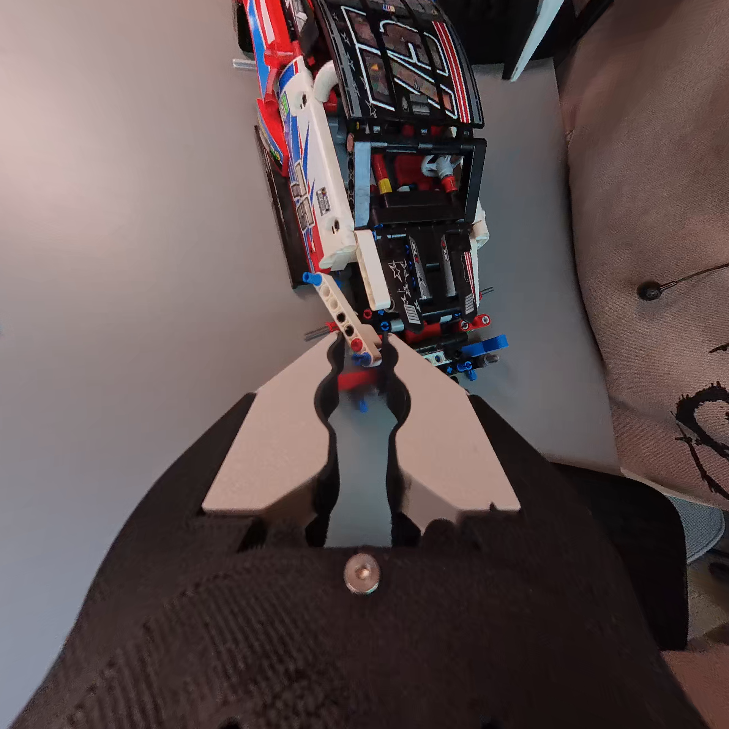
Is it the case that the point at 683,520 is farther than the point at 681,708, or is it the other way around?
the point at 683,520

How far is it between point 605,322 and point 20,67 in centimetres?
38.1

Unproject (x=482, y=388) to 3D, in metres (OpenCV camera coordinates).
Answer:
(0.083, 0.017, 0.214)

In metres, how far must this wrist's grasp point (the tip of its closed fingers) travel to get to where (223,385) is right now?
0.079

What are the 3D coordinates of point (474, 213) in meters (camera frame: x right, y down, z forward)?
(0.060, -0.082, 0.166)

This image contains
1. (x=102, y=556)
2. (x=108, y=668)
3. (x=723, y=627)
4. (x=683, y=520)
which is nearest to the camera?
(x=108, y=668)

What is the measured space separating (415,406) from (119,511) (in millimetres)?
146

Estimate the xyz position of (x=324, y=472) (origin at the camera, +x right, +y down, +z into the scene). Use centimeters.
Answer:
(-0.9, 2.5, 7.1)

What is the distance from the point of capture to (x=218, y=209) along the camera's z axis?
0.564 ft

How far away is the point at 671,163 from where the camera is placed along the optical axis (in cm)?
19.0

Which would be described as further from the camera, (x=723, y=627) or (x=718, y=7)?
(x=723, y=627)

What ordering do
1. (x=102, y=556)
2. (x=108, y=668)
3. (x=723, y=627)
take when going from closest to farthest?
1. (x=108, y=668)
2. (x=102, y=556)
3. (x=723, y=627)

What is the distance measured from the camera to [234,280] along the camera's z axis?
170 mm

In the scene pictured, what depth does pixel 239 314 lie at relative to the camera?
0.168 meters

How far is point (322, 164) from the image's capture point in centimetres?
14.4

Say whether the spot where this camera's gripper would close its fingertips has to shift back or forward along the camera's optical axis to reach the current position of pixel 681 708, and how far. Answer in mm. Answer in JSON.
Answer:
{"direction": "back", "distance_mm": 112}

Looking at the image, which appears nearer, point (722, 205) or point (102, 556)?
point (102, 556)

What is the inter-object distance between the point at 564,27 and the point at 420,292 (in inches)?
13.17

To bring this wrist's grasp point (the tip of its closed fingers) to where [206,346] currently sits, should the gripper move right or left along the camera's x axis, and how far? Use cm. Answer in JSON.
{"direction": "left", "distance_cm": 8.3}

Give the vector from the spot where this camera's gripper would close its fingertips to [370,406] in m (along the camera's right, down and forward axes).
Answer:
(0.004, 0.040, 0.033)

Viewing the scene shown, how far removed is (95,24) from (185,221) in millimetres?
114

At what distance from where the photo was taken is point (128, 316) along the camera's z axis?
151 millimetres

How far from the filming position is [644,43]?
0.215 m

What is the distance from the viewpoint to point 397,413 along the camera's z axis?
106 millimetres

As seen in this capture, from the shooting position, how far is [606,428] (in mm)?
246

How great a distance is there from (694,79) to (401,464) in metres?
0.286

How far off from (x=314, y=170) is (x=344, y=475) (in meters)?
0.160
